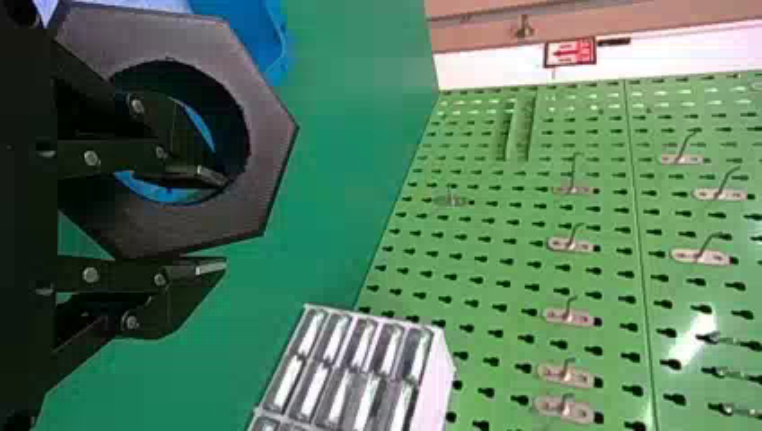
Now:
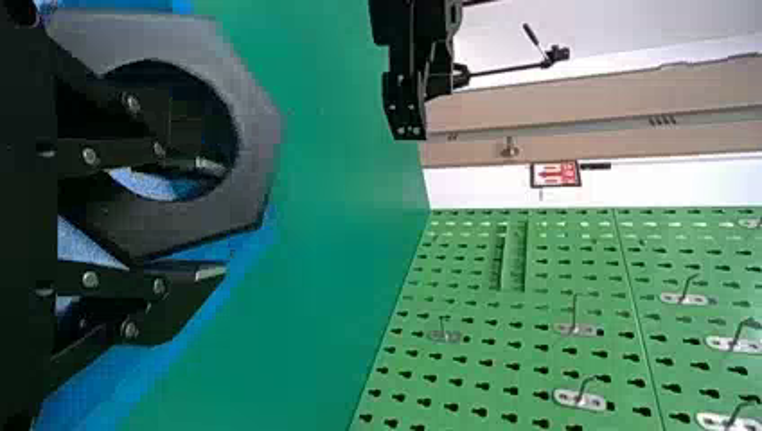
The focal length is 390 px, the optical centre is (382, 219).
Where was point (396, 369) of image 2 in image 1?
[407, 229]
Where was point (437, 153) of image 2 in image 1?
[451, 38]
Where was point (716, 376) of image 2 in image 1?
[696, 220]
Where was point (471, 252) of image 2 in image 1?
[479, 127]
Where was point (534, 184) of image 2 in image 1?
[548, 63]
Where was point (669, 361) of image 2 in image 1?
[655, 211]
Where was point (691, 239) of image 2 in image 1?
[698, 105]
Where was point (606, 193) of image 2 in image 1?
[621, 69]
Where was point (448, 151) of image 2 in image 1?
[461, 35]
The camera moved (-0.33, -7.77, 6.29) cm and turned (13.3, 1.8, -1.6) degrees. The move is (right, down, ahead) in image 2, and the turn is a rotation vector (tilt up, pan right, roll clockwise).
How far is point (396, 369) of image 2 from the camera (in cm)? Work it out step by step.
Match in image 1: (407, 229)
Lens distortion: small
With the camera's turn undone = (407, 229) rotated by (-13.3, -1.8, 1.6) degrees = (394, 322)
Disparity in y = 322 − 369 = -47 px
Pixels from centre = 322 − 219 = 103 px
Depth = (focal length × move down − pixels from centre × move ahead) / disparity = (390 × (-7.77) − 103 × 6.29) / (-47) = (-3030.3 − 647.87) / (-47) = -3678.17 / (-47) = 78.3 cm
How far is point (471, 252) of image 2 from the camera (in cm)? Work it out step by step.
Match in image 1: (479, 127)
Lens distortion: small
With the camera's turn undone = (479, 127) rotated by (-13.3, -1.8, 1.6) degrees = (465, 222)
Disparity in y = 222 − 252 = -30 px
Pixels from centre = 222 − 219 = 3 px
Depth = (focal length × move down − pixels from centre × move ahead) / disparity = (390 × (-7.77) − 3 × 6.29) / (-30) = (-3030.3 − 18.87) / (-30) = -3049.17 / (-30) = 101.6 cm
